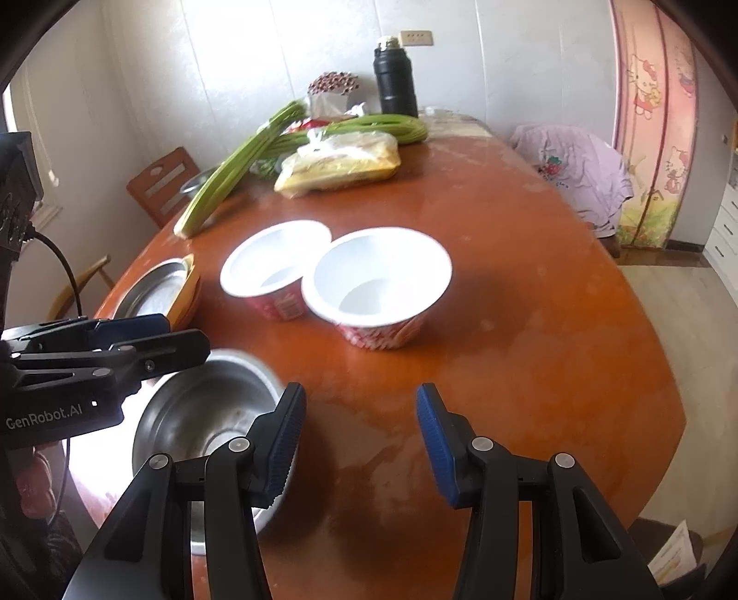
Q: Depth comparison between pixel x=236, y=146 and pixel x=460, y=396: which is farther?
A: pixel x=236, y=146
Q: What distance is pixel x=516, y=272 from the camera at?
A: 25.6 centimetres
Q: How far does pixel x=421, y=213 lie from the point of view of this shot?
A: 35.3 centimetres
